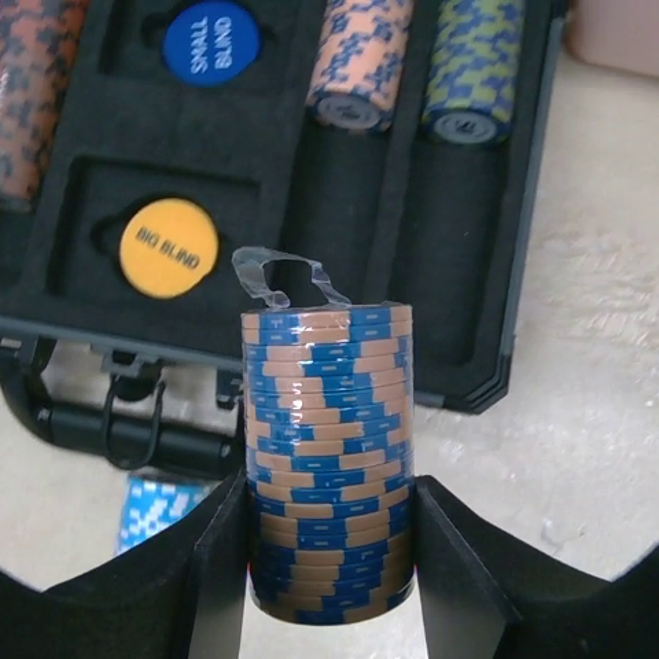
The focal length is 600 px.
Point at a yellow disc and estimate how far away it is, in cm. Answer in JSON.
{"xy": [168, 250], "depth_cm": 28.9}
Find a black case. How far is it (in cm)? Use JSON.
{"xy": [398, 206], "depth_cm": 26.4}
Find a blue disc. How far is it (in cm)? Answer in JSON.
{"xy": [213, 33], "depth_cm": 29.9}
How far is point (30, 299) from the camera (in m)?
0.272
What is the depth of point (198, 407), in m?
0.314
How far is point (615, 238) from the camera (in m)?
0.311
